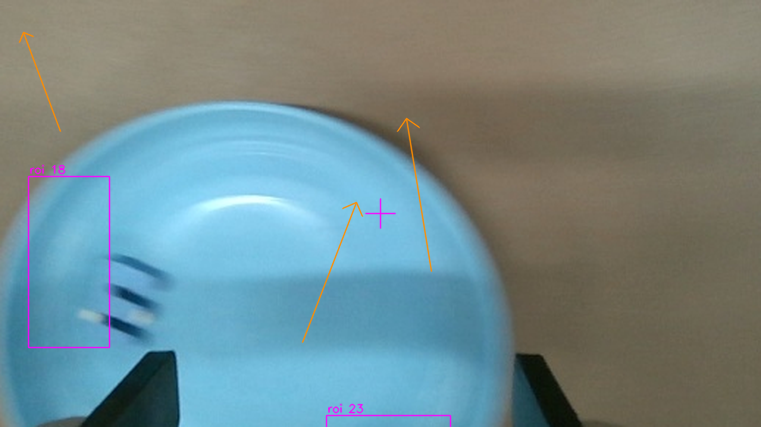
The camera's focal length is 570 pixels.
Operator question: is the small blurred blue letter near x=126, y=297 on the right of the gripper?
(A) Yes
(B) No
B
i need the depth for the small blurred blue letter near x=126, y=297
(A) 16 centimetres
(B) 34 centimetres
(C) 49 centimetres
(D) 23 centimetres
D
